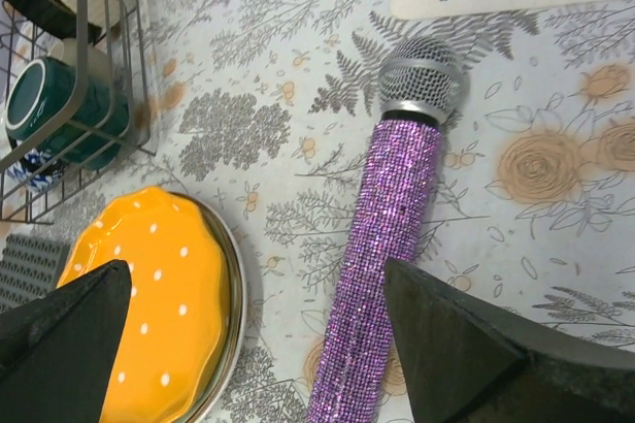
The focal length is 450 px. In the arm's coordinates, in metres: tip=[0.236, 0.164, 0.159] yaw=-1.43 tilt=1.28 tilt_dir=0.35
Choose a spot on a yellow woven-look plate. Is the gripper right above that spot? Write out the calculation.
Yellow woven-look plate: pixel (148, 231)
Going straight down, the gripper lands at: (405, 315)
Error right in the image ≈ -0.193 m
Error up in the image ≈ 0.079 m
Image right, in the arm's axes = (cos(yaw), sin(yaw)) = (cos(-1.43), sin(-1.43)) = (0.140, -0.990)
Image up, in the arm's axes = (-sin(yaw), cos(yaw)) = (0.990, 0.140)
Move = error right × image right + error up × image up = -0.193 × (0.140, -0.990) + 0.079 × (0.990, 0.140) = (0.051, 0.202) m
New position = tip + move = (0.236, 0.164) + (0.051, 0.202) = (0.287, 0.366) m
Length of the move = √(0.051² + 0.202²) = 0.208 m
Lined up (within 0.02 m)? 0.208 ≥ 0.02, so no
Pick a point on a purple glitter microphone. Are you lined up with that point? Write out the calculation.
Purple glitter microphone: pixel (422, 80)
Going straight down, the gripper lands at: (405, 315)
Error right in the image ≈ 0.039 m
Error up in the image ≈ 0.124 m
Image right, in the arm's axes = (cos(yaw), sin(yaw)) = (cos(-1.43), sin(-1.43)) = (0.140, -0.990)
Image up, in the arm's axes = (-sin(yaw), cos(yaw)) = (0.990, 0.140)
Move = error right × image right + error up × image up = 0.039 × (0.140, -0.990) + 0.124 × (0.990, 0.140) = (0.128, -0.021) m
New position = tip + move = (0.236, 0.164) + (0.128, -0.021) = (0.364, 0.143) m
Length of the move = √(0.128² + (-0.021)²) = 0.130 m
Lined up (within 0.02 m)? 0.130 ≥ 0.02, so no
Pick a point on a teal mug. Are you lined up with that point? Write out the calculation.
Teal mug: pixel (39, 96)
Going straight down, the gripper lands at: (405, 315)
Error right in the image ≈ -0.256 m
Error up in the image ≈ 0.192 m
Image right, in the arm's axes = (cos(yaw), sin(yaw)) = (cos(-1.43), sin(-1.43)) = (0.140, -0.990)
Image up, in the arm's axes = (-sin(yaw), cos(yaw)) = (0.990, 0.140)
Move = error right × image right + error up × image up = -0.256 × (0.140, -0.990) + 0.192 × (0.990, 0.140) = (0.154, 0.280) m
New position = tip + move = (0.236, 0.164) + (0.154, 0.280) = (0.390, 0.444) m
Length of the move = √(0.154² + 0.280²) = 0.320 m
Lined up (within 0.02 m)? 0.320 ≥ 0.02, so no
